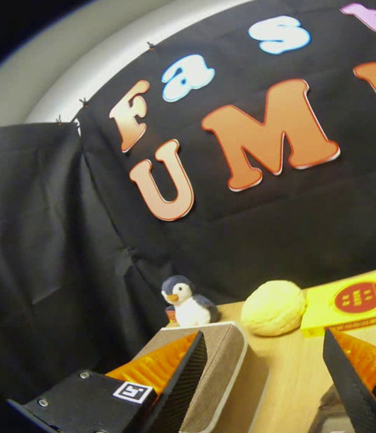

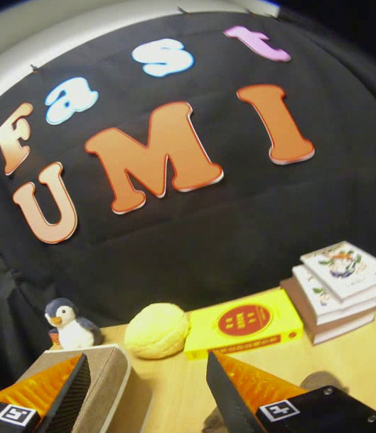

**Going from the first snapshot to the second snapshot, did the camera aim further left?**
no

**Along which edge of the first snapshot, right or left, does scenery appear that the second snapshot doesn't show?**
left

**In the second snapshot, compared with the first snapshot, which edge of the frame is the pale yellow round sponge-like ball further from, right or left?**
right

